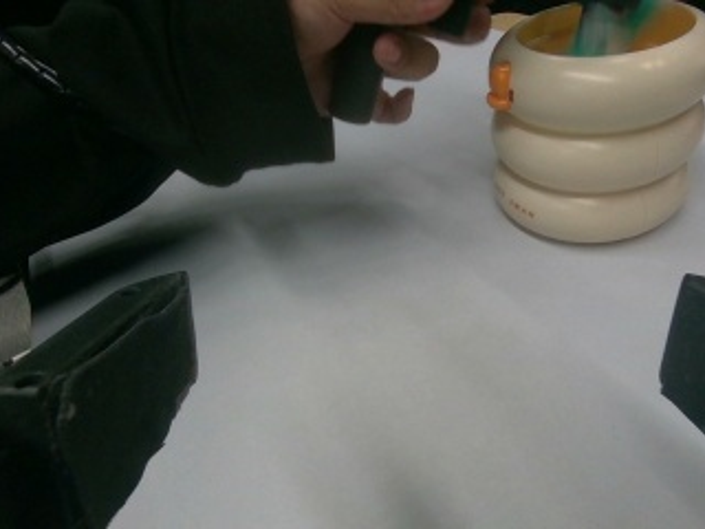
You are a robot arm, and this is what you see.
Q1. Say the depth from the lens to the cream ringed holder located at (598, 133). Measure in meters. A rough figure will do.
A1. 0.21 meters.

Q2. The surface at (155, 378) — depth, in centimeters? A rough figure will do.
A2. 8 centimeters.

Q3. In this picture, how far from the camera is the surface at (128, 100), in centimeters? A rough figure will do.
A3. 21 centimeters.

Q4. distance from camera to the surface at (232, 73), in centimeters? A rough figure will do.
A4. 20 centimeters.

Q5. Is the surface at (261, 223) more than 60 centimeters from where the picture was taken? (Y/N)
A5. N.

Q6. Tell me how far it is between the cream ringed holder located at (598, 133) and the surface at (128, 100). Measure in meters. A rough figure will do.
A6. 0.21 meters.

